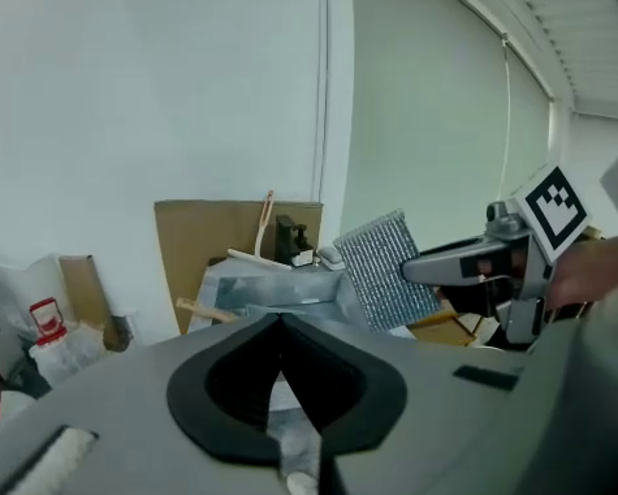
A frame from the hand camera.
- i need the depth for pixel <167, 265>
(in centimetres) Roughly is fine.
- Somewhere near 64 centimetres.
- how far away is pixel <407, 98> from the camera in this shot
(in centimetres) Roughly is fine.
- About 72 centimetres.
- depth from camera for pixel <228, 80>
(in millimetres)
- Maybe 460 millimetres.
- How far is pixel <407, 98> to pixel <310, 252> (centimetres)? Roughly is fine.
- Around 82 centimetres, point to point.
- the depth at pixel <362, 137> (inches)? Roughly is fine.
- Depth: 29 inches.
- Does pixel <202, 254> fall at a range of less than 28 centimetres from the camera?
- Nope
